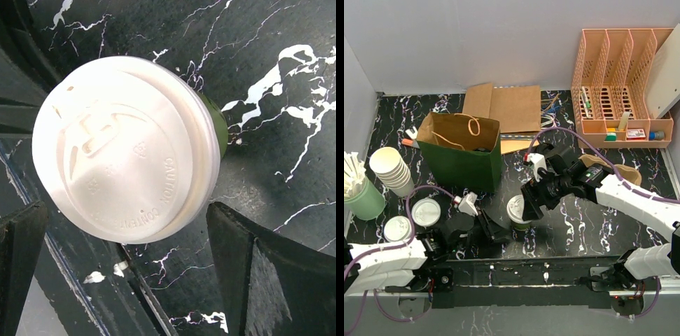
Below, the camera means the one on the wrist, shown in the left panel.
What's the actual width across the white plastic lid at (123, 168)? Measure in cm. 8.7cm
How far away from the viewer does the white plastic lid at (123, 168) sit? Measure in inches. 5.2in
